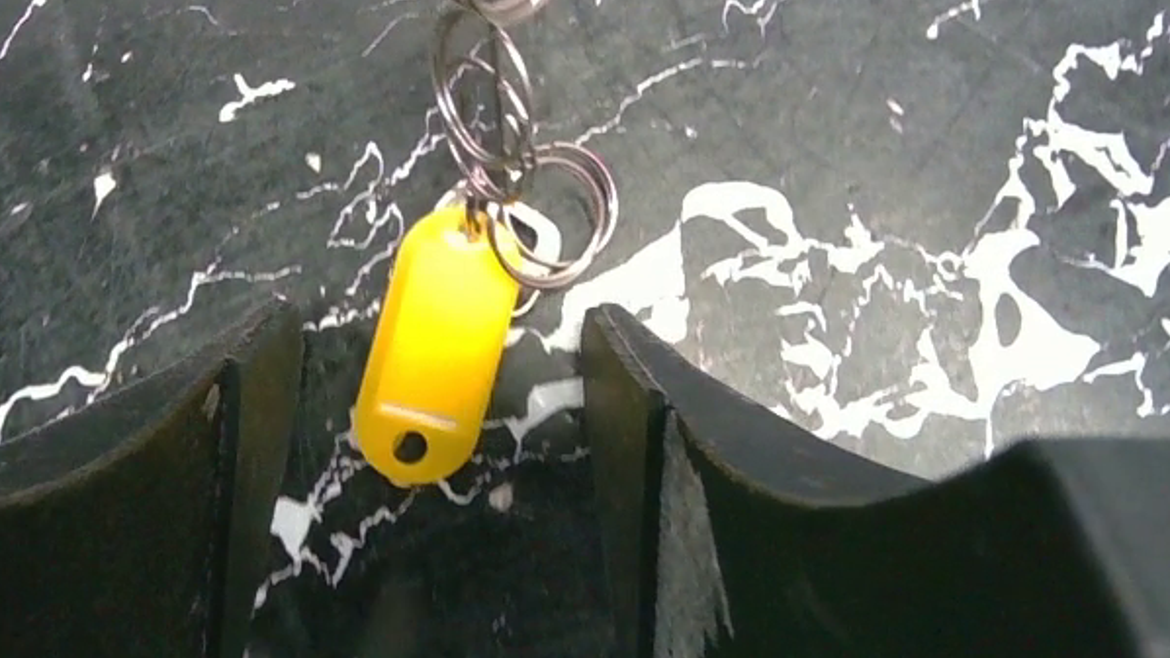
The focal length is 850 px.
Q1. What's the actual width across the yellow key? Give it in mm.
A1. 21 mm.

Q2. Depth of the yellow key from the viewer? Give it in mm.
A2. 144 mm.

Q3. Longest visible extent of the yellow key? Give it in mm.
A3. 46 mm.

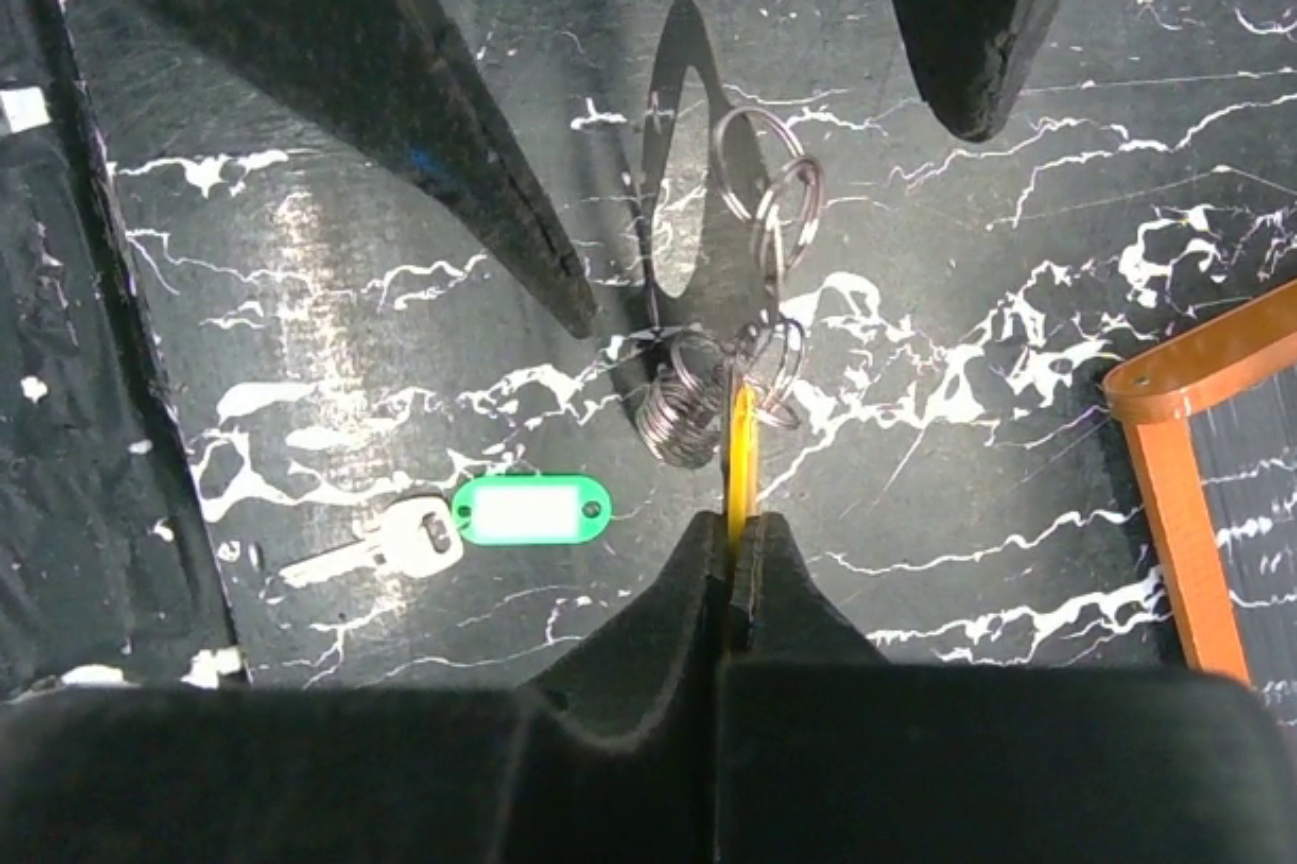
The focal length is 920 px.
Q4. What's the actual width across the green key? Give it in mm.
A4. 22 mm.

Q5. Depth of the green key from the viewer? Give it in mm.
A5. 289 mm.

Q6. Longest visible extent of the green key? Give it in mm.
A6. 48 mm.

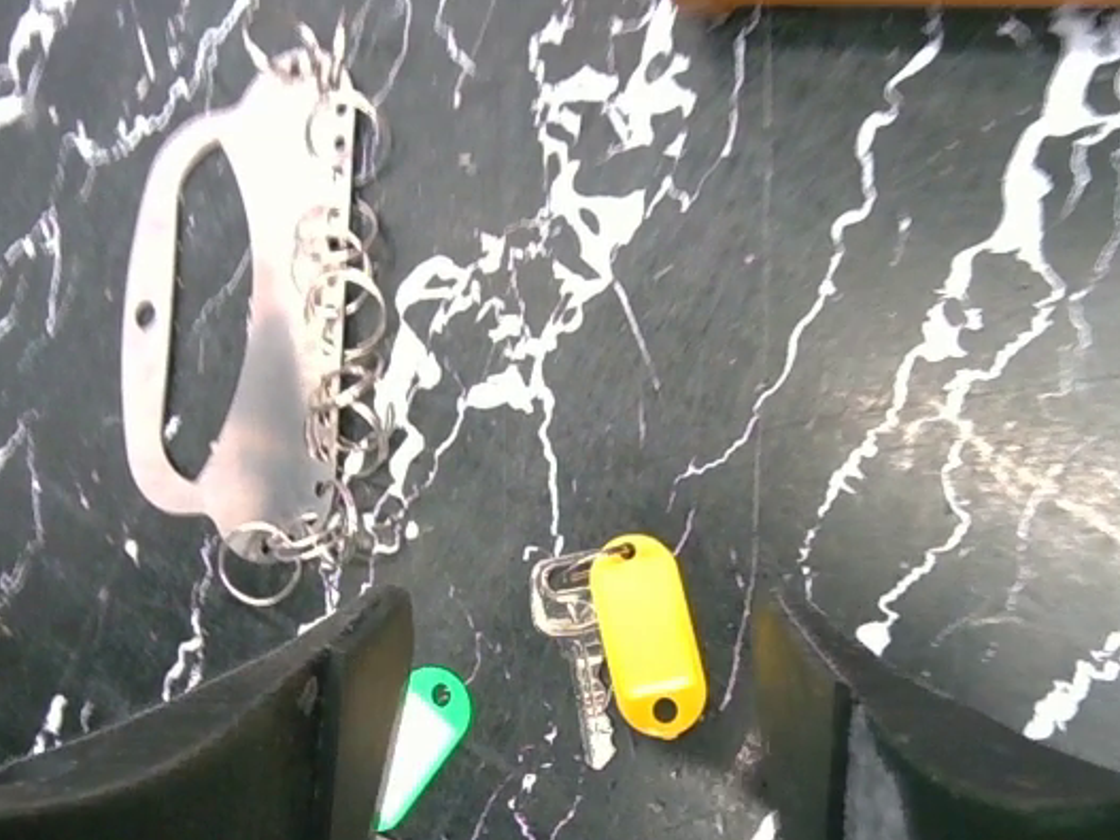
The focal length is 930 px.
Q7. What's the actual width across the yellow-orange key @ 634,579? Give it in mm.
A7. 21 mm.

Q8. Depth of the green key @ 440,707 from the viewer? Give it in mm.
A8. 240 mm.

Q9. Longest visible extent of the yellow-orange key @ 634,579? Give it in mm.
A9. 49 mm.

